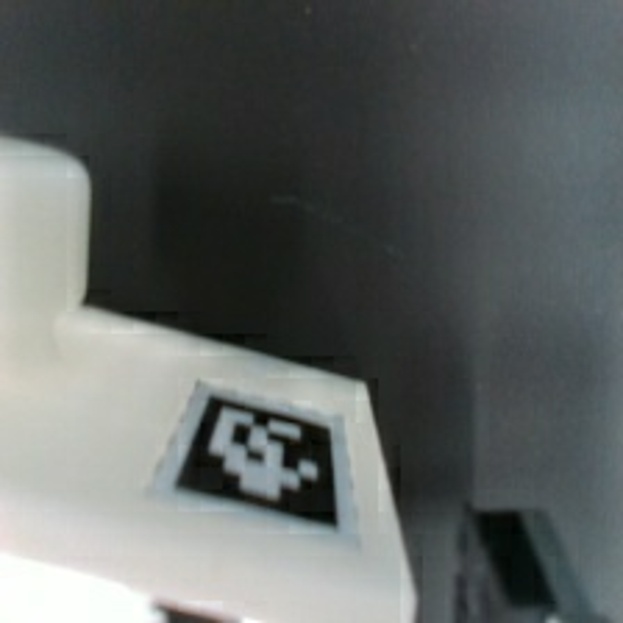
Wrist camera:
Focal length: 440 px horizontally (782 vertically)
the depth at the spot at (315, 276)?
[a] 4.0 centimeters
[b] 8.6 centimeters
[b]
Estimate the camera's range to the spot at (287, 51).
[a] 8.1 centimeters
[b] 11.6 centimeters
[a]
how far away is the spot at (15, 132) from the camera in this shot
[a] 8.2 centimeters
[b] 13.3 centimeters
[a]
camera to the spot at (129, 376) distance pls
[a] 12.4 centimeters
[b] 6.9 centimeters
[b]
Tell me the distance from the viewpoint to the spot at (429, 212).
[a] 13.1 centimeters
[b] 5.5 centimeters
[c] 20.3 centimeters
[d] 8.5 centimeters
[d]
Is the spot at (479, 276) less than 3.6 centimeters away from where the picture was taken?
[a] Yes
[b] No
[b]
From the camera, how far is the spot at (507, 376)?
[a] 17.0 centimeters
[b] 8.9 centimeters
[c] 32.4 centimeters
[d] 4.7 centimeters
[b]
